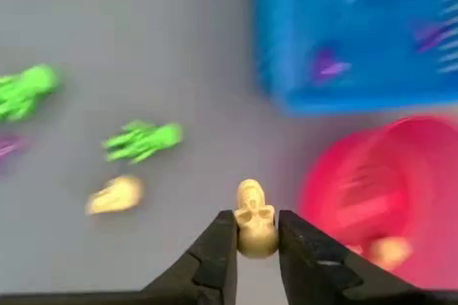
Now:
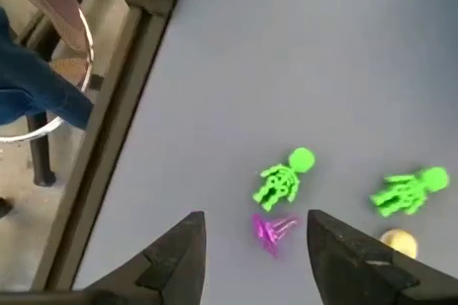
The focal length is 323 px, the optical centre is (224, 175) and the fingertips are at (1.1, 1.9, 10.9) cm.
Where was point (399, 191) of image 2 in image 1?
[128, 137]
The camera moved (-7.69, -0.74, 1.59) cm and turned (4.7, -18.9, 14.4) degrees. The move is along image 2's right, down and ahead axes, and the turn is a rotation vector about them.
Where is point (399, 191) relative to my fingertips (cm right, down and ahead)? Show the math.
Same point in image 1: (128, 137)
Lens distortion: small
Without the rotation = (128, 137) rotated by (-4.7, 18.9, -14.4) degrees = (234, 176)
Disparity in x = 234 - 399 = -165 px
Pixels from centre = 234 - 224 = 10 px
Depth = (focal length × move right - pixels from centre × move ahead) / disparity = (323 × (-7.69) - 10 × 1.59) / (-165) = (-2483.87 - 15.9) / (-165) = -2499.77 / (-165) = 15.2 cm
Right of the camera = (x - centre x) × depth / focal length = (399 - 224) × 15.2 / 323 = 8.2 cm
Down from the camera = (y - centre y) × depth / focal length = (191 - 175) × 15.2 / 323 = 0.8 cm
From the fingertips = (right, down, depth) - fingertips = (8.2, 0.8, 15.2) - (1.1, 1.9, 10.9) = (7.1, -1.1, 4.3) cm
Between the fingers? no
